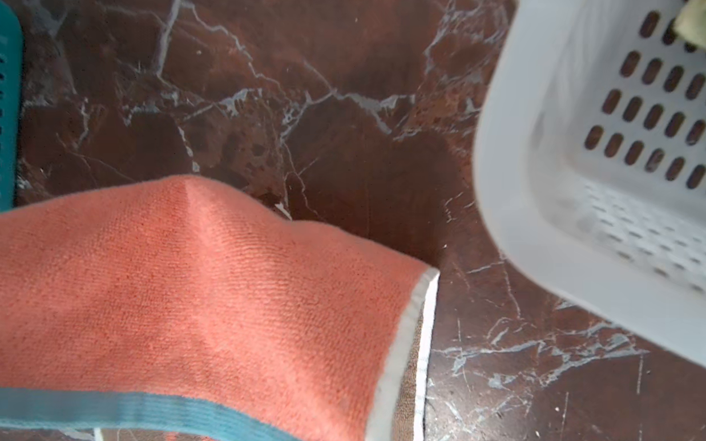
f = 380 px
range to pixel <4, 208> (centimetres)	29.4
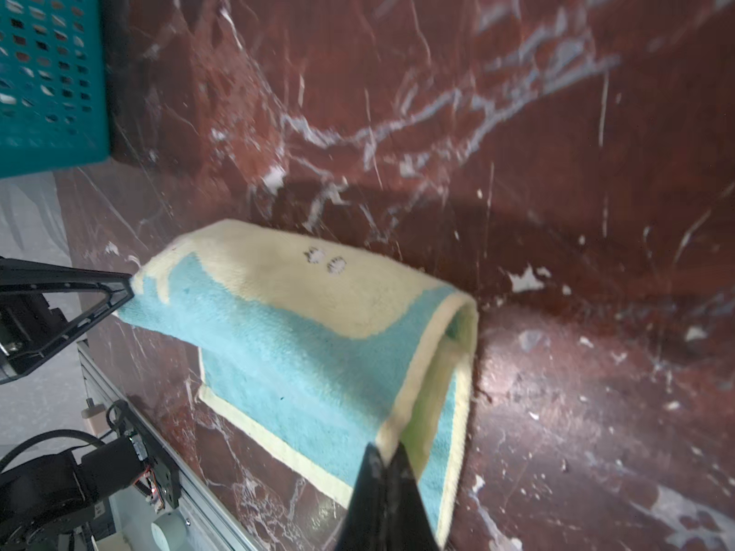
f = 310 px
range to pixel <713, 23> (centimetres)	8.1
